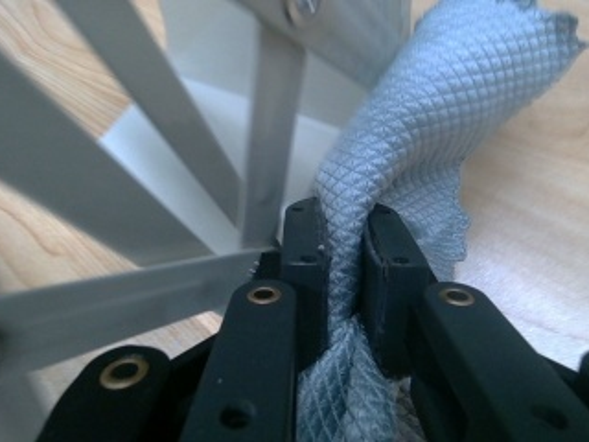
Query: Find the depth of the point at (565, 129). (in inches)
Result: 5.7
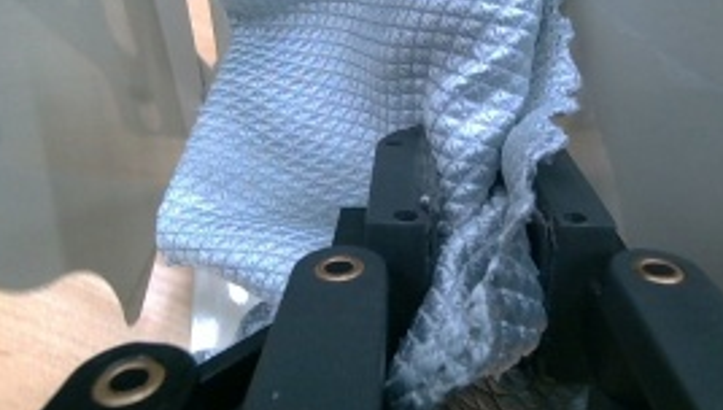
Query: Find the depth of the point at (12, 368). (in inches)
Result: 7.9
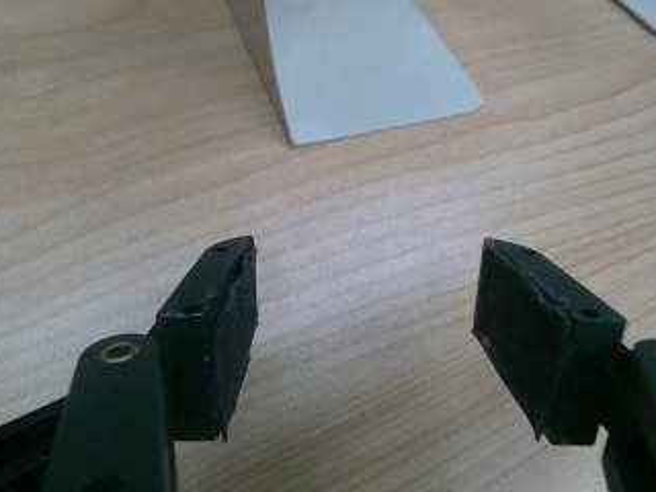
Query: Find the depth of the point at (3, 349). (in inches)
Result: 4.3
